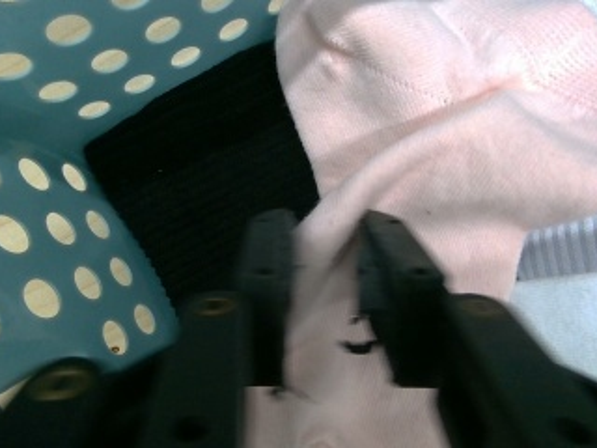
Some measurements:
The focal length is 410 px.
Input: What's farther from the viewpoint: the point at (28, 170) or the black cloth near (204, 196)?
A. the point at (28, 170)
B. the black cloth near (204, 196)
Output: B
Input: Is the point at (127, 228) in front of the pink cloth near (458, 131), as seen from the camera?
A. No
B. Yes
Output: A
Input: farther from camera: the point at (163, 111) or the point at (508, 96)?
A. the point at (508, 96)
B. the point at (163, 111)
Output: B
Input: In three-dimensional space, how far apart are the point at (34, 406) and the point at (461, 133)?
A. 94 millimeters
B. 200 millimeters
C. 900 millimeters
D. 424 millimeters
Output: A
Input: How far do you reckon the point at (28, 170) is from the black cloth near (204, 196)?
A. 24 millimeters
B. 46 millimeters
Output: B
